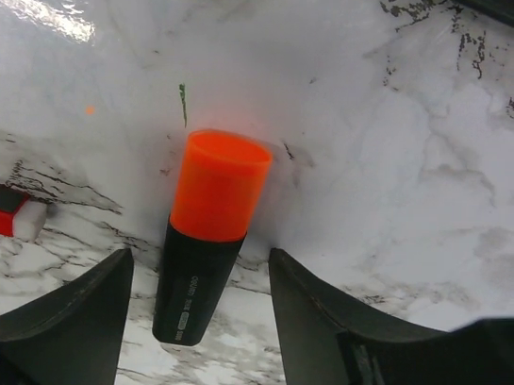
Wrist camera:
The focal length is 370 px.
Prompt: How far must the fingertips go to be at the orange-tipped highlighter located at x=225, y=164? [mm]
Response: 53

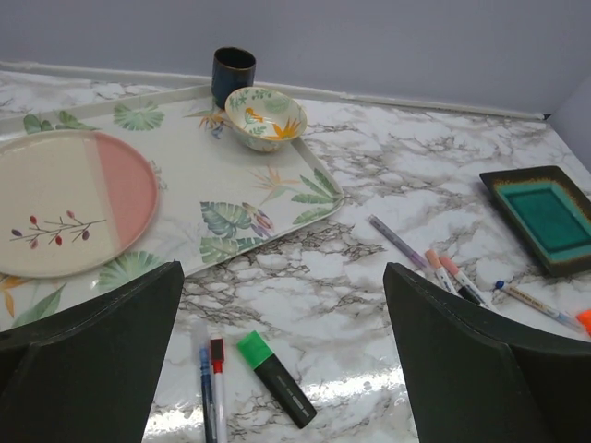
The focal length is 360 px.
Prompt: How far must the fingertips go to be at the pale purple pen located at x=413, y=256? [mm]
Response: 394

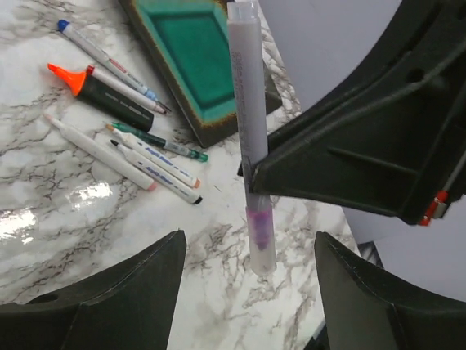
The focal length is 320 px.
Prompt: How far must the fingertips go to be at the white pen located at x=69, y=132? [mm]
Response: 214

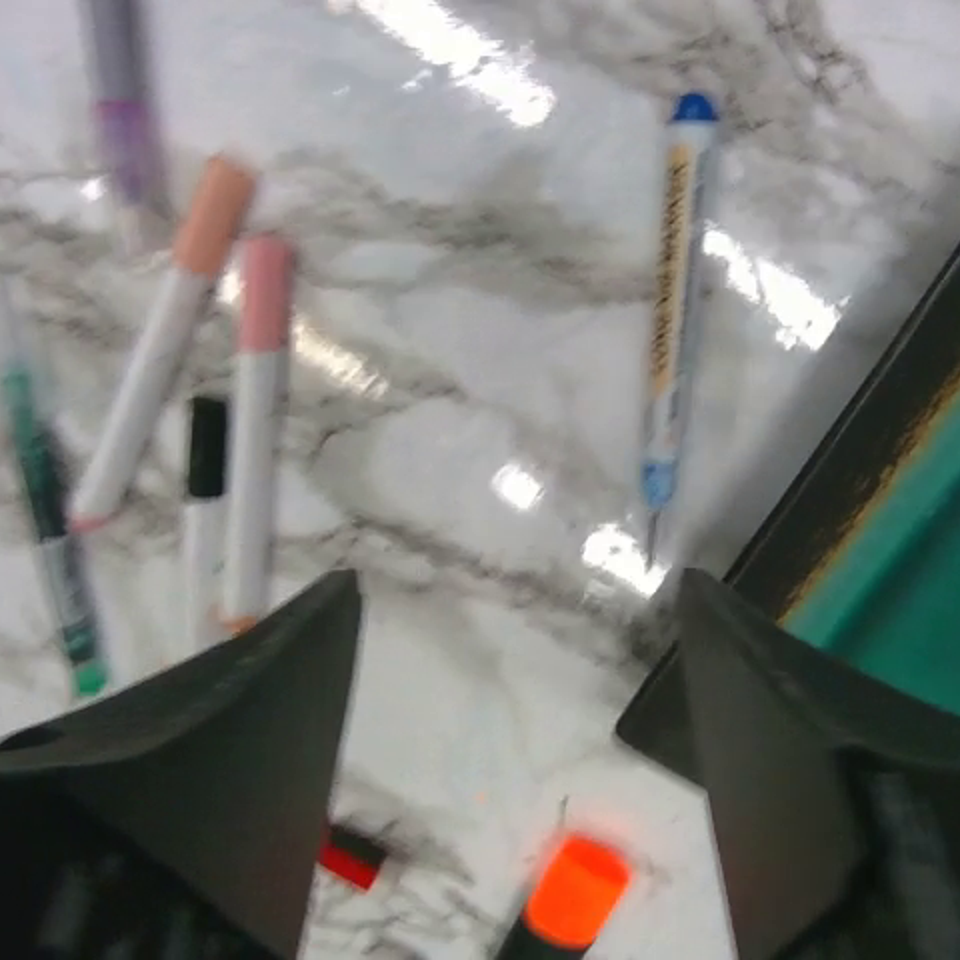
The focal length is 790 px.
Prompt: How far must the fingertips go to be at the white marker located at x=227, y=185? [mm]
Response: 139

